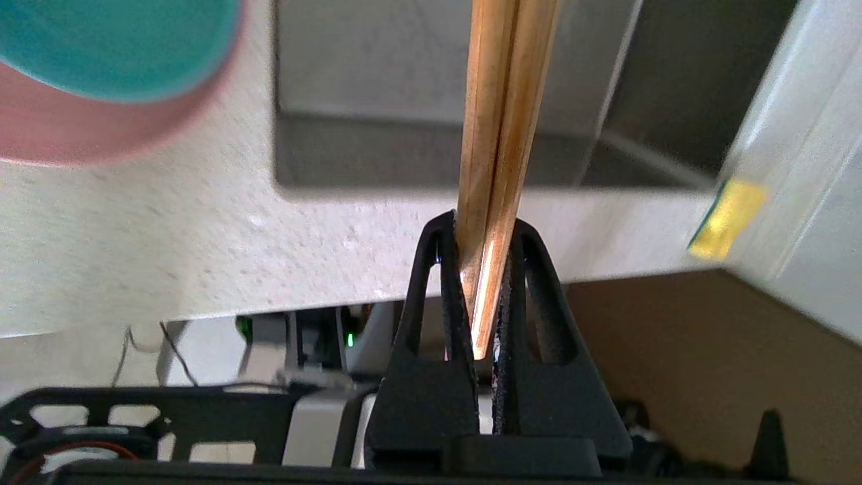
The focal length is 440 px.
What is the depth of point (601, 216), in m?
0.49
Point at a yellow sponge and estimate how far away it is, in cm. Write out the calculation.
Pixel: (727, 219)
Opposite edges: (705, 259), (750, 182)
Span in the image = sqrt((750 - 705)^2 + (259 - 182)^2) = 89 px
Actual span: about 10.9 cm
Distance from the camera = focal length * actual span / span in the image = 440 * 10.9 / 89 = 53.9 cm
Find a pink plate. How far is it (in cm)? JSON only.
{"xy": [60, 132], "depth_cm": 24.1}
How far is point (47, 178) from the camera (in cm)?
25.9
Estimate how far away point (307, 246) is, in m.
0.35
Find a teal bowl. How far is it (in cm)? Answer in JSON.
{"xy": [114, 40], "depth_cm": 22.7}
